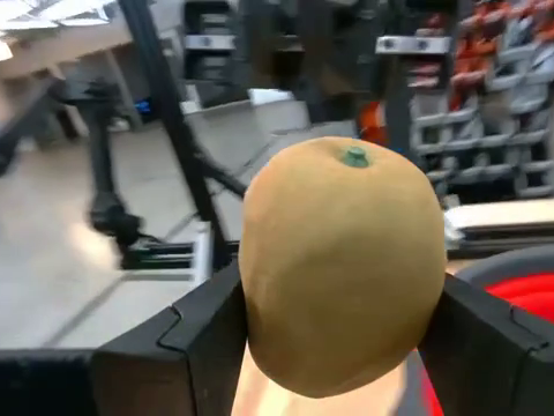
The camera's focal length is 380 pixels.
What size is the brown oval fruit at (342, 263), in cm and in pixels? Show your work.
Real size ≈ 6.1 cm
Edge pixels: (342, 138), (342, 392)
Size in pixels = 392 − 138 = 254 px
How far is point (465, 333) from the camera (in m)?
0.073
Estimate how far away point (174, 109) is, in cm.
63.3
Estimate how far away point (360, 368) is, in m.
0.086
